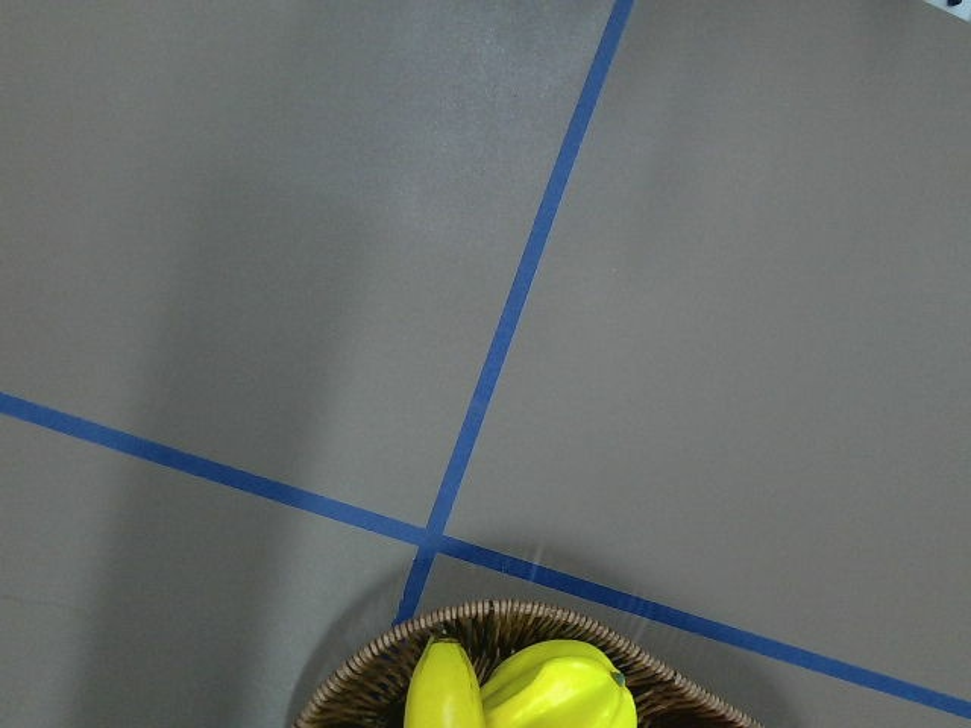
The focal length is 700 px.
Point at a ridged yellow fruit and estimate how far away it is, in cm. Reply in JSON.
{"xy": [443, 698], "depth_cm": 31.4}
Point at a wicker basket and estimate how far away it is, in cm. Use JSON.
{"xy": [361, 696], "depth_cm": 35.9}
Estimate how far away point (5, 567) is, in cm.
35.8
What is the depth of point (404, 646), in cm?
35.1
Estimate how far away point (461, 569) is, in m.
0.39
